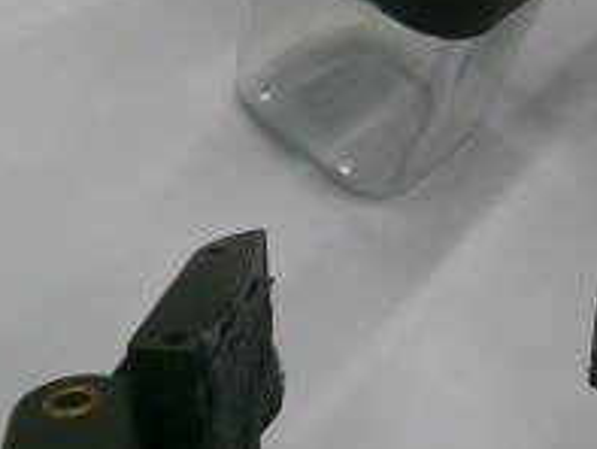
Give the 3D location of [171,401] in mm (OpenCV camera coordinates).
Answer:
(-14, 19, 72)

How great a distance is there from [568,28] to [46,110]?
21.8cm

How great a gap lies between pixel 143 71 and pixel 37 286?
0.284ft

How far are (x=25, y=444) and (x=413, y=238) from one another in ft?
0.508

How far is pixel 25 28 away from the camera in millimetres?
232

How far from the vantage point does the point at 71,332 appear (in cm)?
17.0

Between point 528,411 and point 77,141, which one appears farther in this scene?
point 77,141

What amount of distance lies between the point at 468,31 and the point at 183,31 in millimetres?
120

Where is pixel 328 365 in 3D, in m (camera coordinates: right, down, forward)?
(0.008, 0.038, 0.175)

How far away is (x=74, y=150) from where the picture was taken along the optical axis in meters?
0.205

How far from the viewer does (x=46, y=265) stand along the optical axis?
7.11 inches

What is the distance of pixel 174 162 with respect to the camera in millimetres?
208

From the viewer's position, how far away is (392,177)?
20.8 cm

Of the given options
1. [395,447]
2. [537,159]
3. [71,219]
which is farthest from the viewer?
[537,159]

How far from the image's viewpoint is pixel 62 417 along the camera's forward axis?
6.8 cm

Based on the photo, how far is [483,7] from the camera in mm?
154

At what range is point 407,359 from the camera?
7.05 inches

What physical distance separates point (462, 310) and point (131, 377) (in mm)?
136

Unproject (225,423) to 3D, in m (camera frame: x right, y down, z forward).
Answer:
(-0.008, 0.024, 0.078)

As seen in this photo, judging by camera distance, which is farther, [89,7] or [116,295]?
[89,7]

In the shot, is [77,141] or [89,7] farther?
[89,7]

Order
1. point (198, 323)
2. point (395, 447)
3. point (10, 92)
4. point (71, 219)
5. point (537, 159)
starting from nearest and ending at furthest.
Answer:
point (198, 323)
point (395, 447)
point (71, 219)
point (10, 92)
point (537, 159)

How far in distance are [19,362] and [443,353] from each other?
0.359ft
